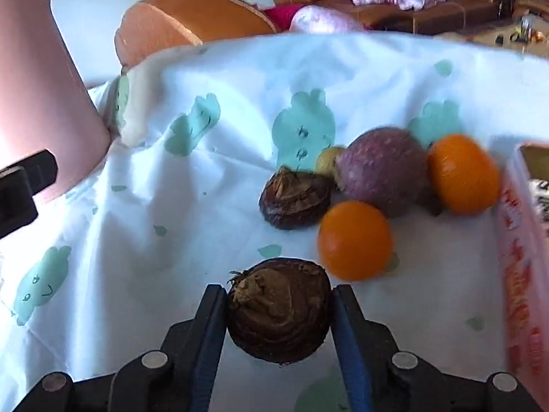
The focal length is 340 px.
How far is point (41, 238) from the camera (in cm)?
22.7
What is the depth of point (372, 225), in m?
0.152
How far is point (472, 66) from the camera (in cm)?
19.3
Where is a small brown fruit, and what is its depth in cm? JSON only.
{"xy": [279, 301], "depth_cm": 10.9}
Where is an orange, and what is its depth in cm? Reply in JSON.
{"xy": [354, 230], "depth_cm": 15.1}
